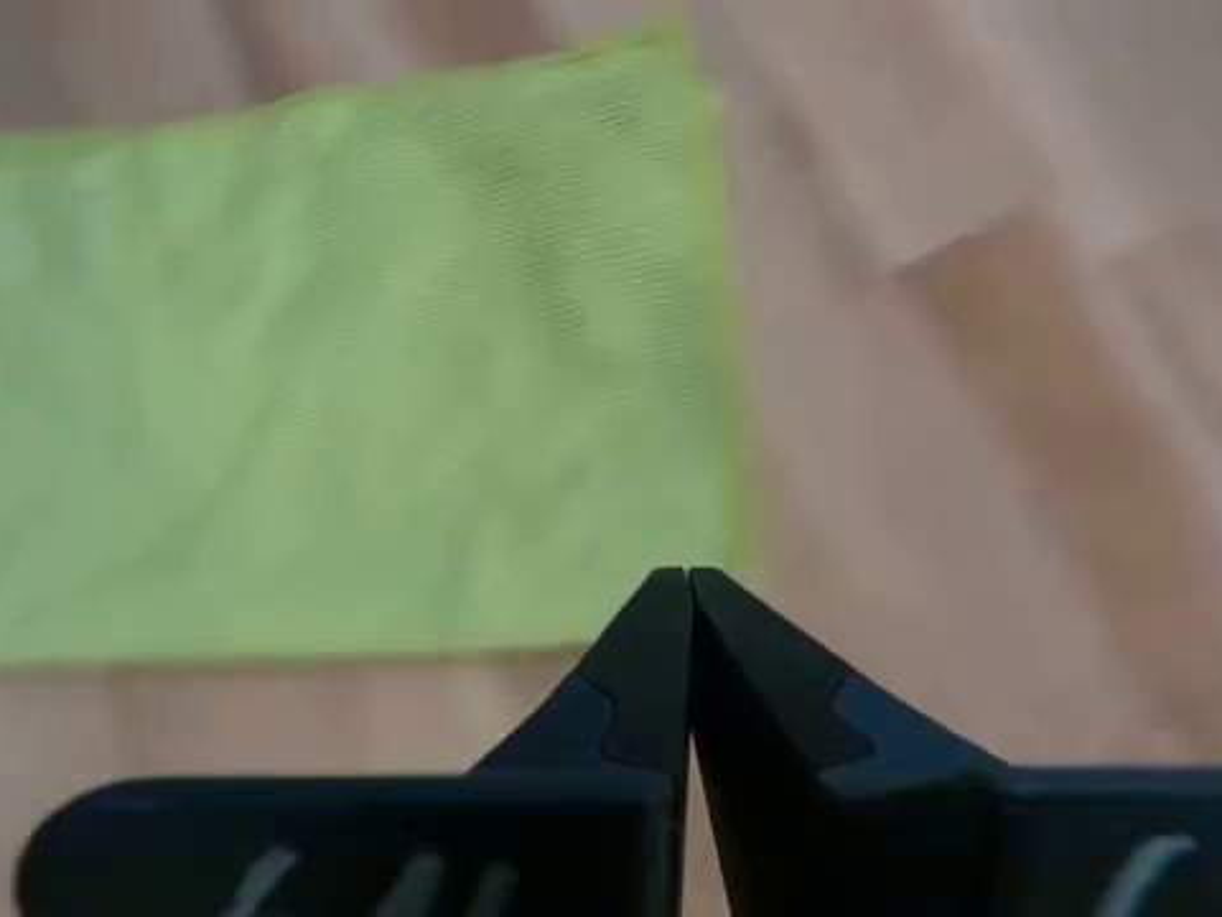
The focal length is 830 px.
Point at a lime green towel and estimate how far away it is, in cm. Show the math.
Pixel: (258, 380)
Endpoints: (234, 119), (268, 655)
Apparent span = √((268 - 234)² + (655 - 119)²) = 537 px
True span ≈ 15.0 cm
Depth = focal length · true span / apparent span = 830 · 15.0 / 537 = 23.2 cm
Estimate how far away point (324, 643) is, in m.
0.206
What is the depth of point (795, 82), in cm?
21.3
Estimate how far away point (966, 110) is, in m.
0.206
